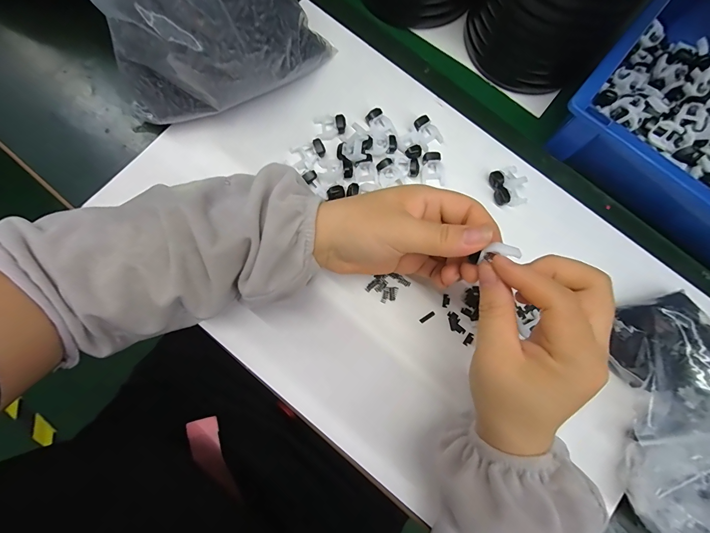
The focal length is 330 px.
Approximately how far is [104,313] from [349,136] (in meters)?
0.242

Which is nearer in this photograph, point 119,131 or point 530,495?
point 530,495

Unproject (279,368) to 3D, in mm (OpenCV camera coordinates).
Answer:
(-64, 86, 280)

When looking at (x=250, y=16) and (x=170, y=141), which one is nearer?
(x=250, y=16)

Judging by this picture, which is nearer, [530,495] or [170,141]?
[530,495]

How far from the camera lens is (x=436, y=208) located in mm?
226

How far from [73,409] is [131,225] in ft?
0.853

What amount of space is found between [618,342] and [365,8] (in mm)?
418

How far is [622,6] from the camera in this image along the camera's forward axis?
0.265 m

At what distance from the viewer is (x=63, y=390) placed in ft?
1.102

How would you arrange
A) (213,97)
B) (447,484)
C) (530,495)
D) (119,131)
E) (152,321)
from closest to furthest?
(530,495) < (447,484) < (152,321) < (213,97) < (119,131)

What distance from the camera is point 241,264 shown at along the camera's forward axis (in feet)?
0.730

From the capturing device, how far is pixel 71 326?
218 mm

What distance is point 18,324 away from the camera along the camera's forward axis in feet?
0.721

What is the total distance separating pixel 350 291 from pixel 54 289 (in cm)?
20.3

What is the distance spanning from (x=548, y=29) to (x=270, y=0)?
24.2 cm

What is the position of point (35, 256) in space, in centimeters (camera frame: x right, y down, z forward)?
(-20.0, -0.6, 20.7)

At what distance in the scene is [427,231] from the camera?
0.204m

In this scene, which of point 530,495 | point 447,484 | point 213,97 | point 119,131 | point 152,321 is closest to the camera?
point 530,495

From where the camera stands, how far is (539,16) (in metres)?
0.289

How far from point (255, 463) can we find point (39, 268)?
1.131 ft

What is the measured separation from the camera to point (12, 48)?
0.405m

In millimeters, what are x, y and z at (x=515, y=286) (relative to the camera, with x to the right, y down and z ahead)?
(92, 12, 190)
